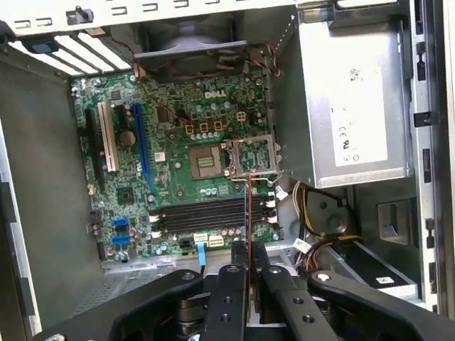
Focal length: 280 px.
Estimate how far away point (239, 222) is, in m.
0.37
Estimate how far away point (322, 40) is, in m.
0.21
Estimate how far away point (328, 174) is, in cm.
22.6
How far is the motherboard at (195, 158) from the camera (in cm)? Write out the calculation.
True size ≈ 25.0 cm
Edges: (85, 171), (278, 150)
Size in pixels = √((278 − 85)² + (171 − 150)²) = 194 px
Distance from the camera = focal length × true size / size in pixels = 280 × 25.0 / 194 = 36.1 cm
